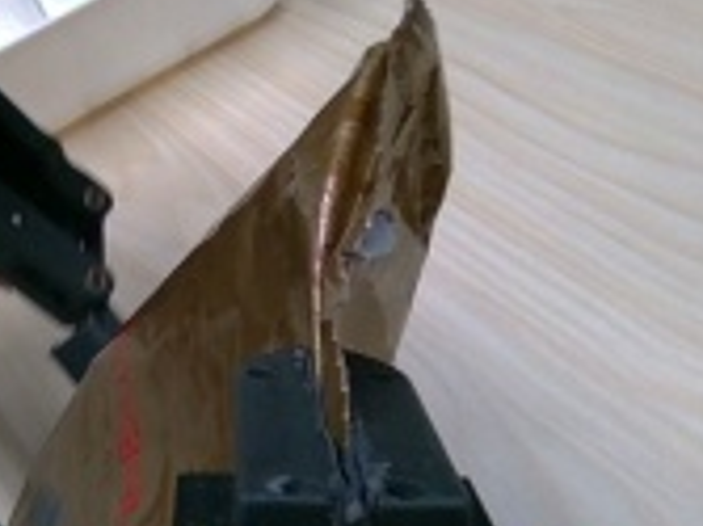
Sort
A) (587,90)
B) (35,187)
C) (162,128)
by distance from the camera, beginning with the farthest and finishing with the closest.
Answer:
(162,128), (587,90), (35,187)

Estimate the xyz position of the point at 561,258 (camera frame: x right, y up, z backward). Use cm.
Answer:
(6.3, 0.1, -29.3)

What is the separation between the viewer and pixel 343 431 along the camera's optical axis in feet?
0.275

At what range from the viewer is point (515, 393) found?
259 millimetres

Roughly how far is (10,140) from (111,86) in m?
0.172

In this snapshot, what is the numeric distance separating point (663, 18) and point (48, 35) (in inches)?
9.16

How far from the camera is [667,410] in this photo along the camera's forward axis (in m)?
0.248

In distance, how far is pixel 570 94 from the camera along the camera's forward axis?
350 mm

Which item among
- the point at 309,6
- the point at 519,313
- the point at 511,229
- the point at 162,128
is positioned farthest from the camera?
the point at 309,6

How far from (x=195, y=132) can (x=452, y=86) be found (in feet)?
0.332

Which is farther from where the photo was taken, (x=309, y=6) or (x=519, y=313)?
(x=309, y=6)

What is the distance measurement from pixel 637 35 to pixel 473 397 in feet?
0.589

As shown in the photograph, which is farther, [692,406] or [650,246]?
[650,246]

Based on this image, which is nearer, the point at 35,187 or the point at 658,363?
the point at 35,187

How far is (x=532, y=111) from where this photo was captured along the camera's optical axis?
0.347 m

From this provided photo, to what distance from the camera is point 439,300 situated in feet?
0.943

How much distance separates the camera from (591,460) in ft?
0.790

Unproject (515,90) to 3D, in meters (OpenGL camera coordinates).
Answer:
(0.059, 0.063, -0.358)

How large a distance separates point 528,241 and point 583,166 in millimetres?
39

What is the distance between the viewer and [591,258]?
29.1 centimetres

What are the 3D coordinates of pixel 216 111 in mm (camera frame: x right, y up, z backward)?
(-56, 62, -379)

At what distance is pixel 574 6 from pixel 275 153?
13.6 cm

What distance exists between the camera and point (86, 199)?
222 millimetres
